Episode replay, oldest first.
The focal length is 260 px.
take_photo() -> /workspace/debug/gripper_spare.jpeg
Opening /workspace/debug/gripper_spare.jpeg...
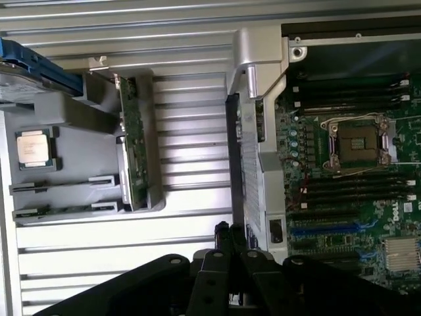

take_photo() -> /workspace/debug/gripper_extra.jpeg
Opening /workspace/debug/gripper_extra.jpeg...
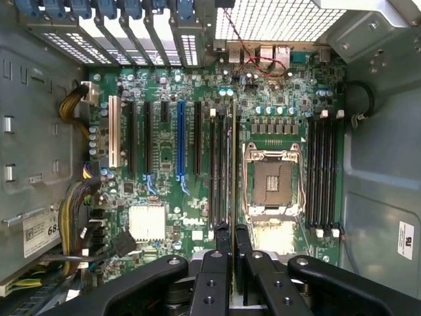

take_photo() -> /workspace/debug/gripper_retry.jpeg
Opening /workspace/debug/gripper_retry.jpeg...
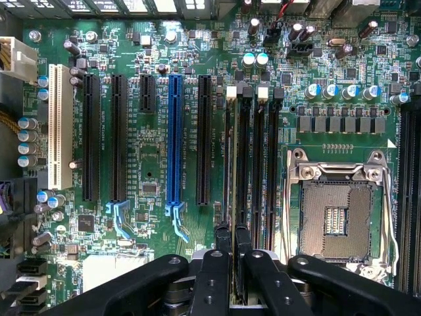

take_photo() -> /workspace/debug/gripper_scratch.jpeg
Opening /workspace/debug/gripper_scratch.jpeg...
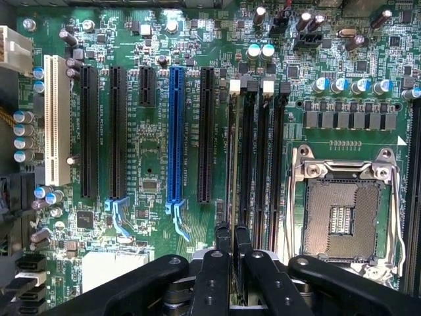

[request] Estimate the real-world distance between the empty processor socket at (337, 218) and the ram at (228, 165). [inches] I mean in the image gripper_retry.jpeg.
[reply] Around 3.4 inches.
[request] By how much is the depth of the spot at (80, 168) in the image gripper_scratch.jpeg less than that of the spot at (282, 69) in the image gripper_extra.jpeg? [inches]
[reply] 5.0 inches.
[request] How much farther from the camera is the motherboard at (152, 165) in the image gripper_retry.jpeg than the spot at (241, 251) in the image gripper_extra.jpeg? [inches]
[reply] 2.7 inches.
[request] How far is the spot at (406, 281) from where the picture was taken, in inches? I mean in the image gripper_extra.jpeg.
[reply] Around 8.8 inches.
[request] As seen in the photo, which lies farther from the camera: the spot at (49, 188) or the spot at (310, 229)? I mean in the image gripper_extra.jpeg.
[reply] The spot at (310, 229).
